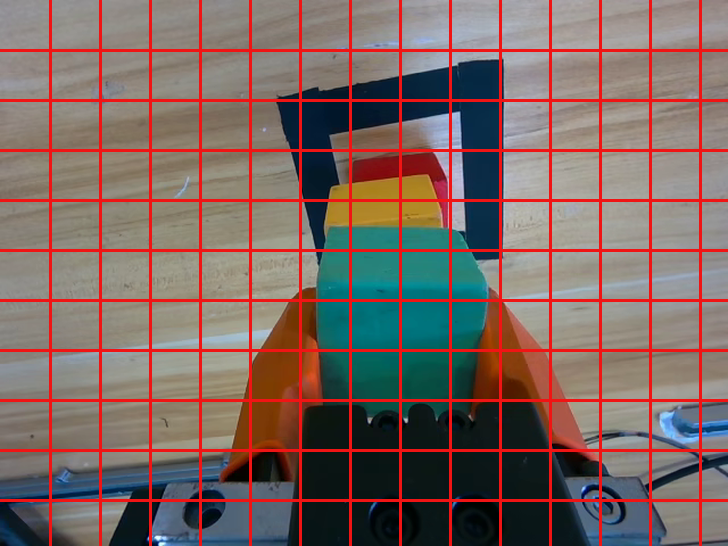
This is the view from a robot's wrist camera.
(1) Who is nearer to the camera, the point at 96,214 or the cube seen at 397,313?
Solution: the cube seen at 397,313
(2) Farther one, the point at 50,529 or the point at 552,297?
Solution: the point at 50,529
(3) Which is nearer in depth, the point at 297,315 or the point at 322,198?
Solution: the point at 297,315
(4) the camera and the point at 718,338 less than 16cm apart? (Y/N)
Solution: N
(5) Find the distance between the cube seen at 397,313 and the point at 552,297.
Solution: approx. 18.5cm
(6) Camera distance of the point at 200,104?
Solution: approx. 20.5cm
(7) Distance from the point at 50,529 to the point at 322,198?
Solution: approx. 40.2cm
